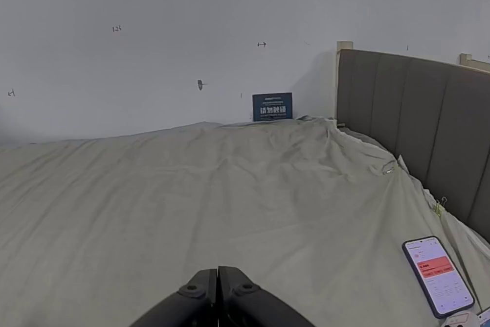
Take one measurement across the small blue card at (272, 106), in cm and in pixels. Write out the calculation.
Actual span ≈ 17.8 cm
Endpoints: (252, 108), (292, 106)
Span in the image = sqrt((292 - 252)^2 + (108 - 106)^2) = 40 px
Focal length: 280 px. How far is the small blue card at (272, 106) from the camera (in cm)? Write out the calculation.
Depth = focal length * actual span / span in the image = 280 * 17.8 / 40 = 124.6 cm
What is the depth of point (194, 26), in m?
1.075
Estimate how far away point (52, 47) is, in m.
1.074
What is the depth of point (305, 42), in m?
1.107
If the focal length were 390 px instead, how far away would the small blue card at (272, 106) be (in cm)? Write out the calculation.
Depth = focal length * actual span / span in the image = 390 * 17.8 / 40 = 173.6 cm
